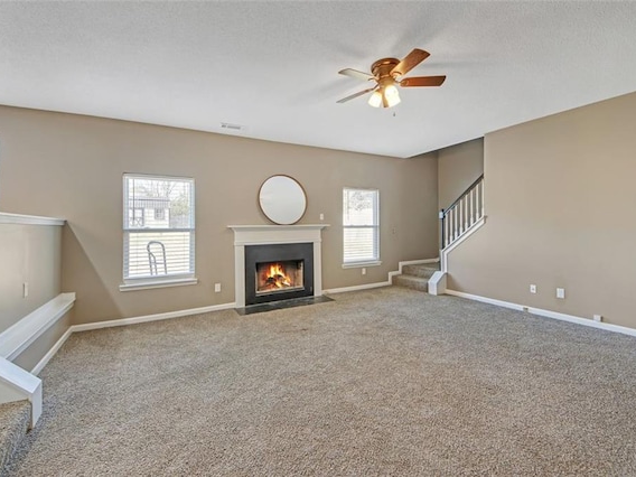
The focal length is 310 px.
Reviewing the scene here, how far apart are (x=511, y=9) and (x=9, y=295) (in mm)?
4213

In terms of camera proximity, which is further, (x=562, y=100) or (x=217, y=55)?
(x=562, y=100)

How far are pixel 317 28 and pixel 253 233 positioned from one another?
314cm

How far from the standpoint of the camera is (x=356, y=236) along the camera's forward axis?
6.00m

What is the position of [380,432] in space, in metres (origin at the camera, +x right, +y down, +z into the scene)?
(0.37, 1.16, 1.86)

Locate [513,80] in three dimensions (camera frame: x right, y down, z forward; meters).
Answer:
(1.90, -1.55, 3.07)

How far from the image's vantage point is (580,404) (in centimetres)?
217

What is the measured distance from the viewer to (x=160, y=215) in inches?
166

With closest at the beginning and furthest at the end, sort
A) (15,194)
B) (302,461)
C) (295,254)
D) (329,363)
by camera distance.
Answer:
(302,461)
(329,363)
(15,194)
(295,254)

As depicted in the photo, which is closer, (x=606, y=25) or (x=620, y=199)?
(x=606, y=25)

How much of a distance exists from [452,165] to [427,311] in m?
3.62

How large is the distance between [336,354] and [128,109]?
3626 millimetres

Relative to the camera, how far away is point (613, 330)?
364 centimetres

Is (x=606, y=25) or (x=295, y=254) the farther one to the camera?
(x=295, y=254)

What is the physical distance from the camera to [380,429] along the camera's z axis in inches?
74.4

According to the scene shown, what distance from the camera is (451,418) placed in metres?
2.01

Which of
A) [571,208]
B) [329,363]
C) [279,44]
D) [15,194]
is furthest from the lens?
[571,208]

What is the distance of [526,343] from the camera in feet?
10.8

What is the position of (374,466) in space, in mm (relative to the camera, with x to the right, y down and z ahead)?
(288, 1170, 1594)

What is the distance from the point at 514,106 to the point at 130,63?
4.15 metres

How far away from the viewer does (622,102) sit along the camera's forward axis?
355 cm

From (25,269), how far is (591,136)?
20.2 ft

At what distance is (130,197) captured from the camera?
400cm
